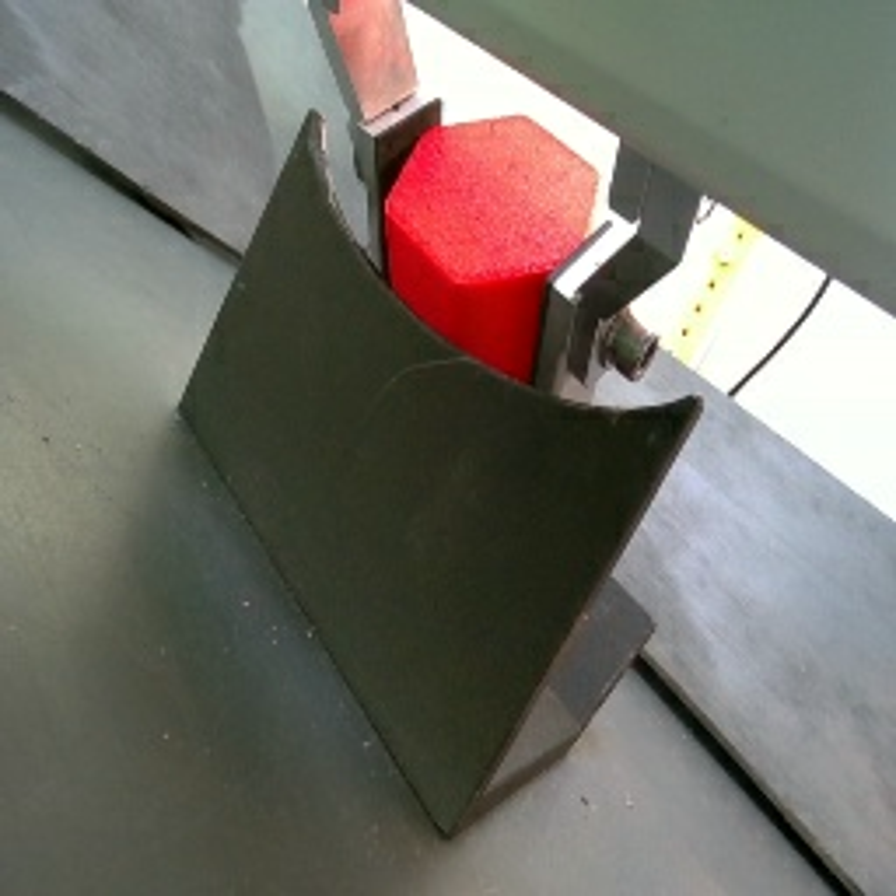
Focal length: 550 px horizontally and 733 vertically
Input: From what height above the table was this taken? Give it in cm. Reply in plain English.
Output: The camera is at 5.9 centimetres.
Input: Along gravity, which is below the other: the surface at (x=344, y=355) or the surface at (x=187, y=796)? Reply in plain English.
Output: It's the surface at (x=187, y=796).
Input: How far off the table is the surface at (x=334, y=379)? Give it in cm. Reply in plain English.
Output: It's 3.5 centimetres up.
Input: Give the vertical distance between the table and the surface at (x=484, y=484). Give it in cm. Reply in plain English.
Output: It's 4.3 centimetres up.
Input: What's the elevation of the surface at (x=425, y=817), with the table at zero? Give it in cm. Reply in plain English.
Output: Its height is 0.0 centimetres.
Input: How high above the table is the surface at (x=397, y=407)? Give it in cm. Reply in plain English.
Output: Its height is 4.1 centimetres.
